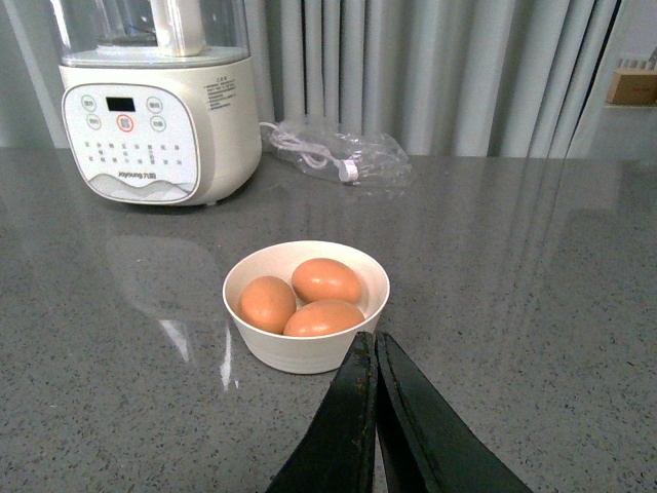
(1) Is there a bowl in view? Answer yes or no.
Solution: yes
